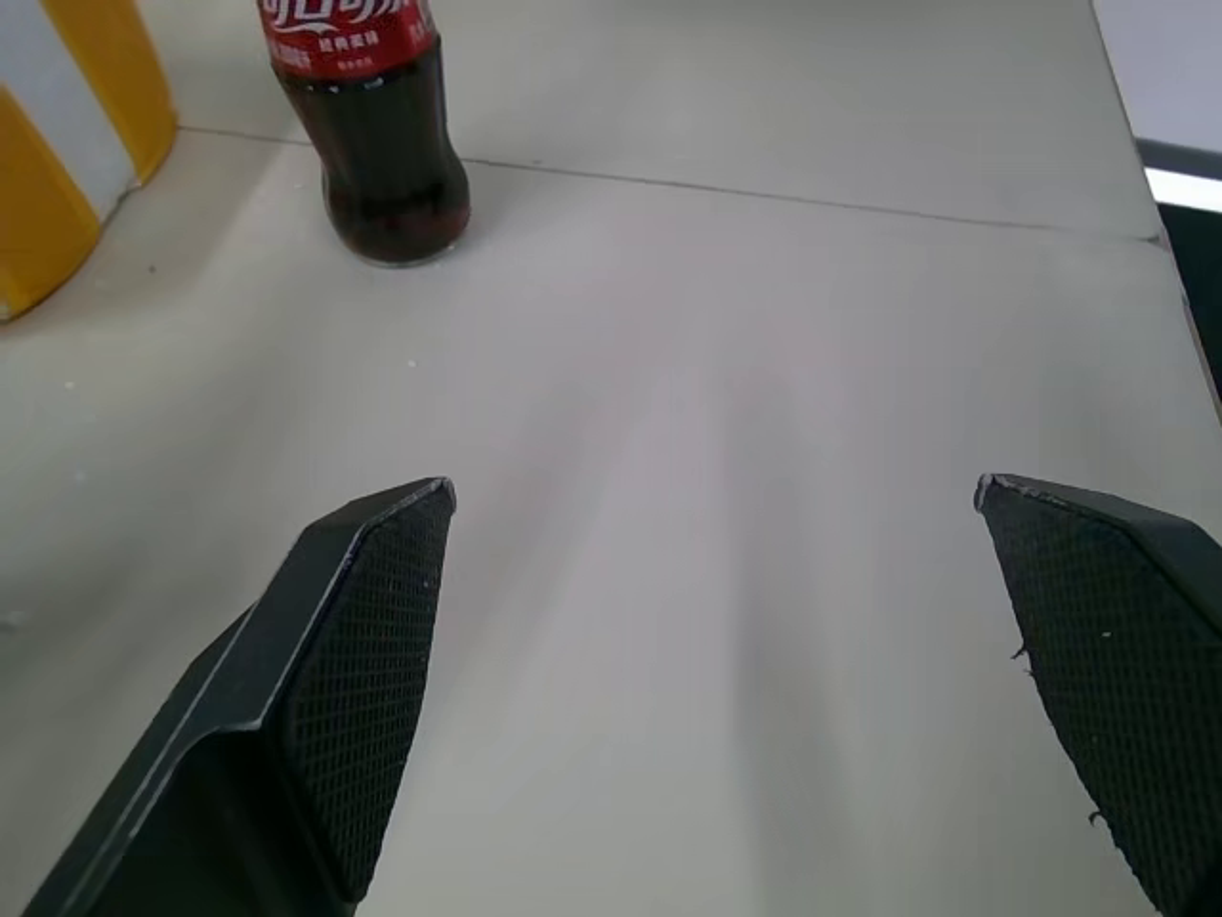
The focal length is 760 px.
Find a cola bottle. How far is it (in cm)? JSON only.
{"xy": [354, 62], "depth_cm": 23.4}
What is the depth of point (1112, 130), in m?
0.39
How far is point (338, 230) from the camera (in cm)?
28.9
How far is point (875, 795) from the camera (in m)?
0.19
